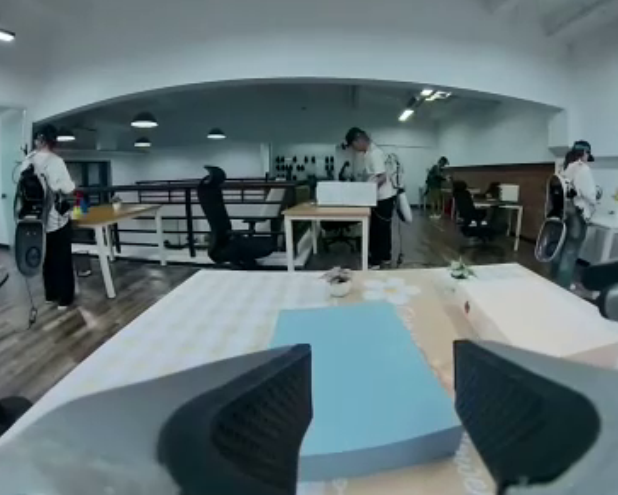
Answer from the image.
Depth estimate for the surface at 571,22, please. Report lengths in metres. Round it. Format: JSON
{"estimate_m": 1.2}

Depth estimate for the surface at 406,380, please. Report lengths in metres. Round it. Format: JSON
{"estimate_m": 0.3}

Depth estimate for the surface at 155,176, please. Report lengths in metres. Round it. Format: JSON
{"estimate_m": 5.7}

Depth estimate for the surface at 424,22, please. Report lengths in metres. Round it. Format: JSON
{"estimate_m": 2.0}

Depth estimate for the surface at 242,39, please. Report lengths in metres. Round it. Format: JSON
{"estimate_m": 2.3}

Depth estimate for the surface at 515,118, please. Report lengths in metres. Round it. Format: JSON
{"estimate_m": 3.1}

